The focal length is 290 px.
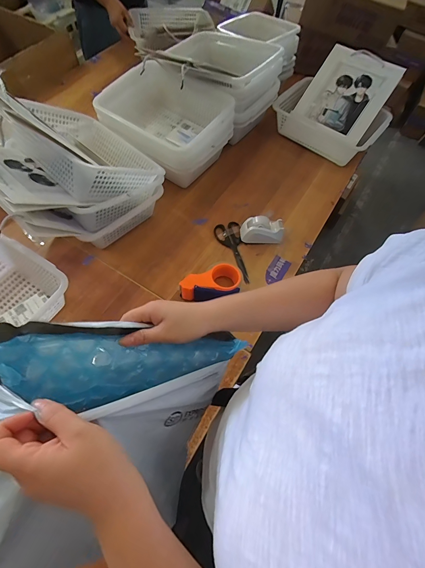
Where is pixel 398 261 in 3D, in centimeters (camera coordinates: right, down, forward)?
(17.8, -2.1, 28.2)

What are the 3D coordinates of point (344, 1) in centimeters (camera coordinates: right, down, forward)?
(44.8, -95.6, 100.1)

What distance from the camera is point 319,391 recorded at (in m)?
0.227

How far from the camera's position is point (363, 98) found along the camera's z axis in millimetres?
980

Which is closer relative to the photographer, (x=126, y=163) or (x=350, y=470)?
(x=350, y=470)

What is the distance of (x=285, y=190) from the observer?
0.999 metres

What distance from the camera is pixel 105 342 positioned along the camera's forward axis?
36.1 cm

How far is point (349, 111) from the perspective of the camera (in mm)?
1012

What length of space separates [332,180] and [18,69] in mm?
1236

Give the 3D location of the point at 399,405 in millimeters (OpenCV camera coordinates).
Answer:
(119, 77, 187)

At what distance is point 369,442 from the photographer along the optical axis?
0.184 meters

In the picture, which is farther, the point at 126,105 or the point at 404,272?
the point at 126,105

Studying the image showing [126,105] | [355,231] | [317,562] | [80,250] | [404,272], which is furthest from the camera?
[355,231]

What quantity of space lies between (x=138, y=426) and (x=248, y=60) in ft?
3.670

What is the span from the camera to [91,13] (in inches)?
48.59

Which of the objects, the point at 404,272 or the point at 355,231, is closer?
the point at 404,272

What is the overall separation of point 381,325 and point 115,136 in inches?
34.58

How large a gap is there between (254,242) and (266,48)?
1.981 feet

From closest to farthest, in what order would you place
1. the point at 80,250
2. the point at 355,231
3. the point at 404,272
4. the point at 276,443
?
the point at 276,443
the point at 404,272
the point at 80,250
the point at 355,231

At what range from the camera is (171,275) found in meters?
0.816

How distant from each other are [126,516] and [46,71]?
1480 mm

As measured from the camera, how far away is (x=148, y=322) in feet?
1.243

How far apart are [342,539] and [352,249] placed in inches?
73.81
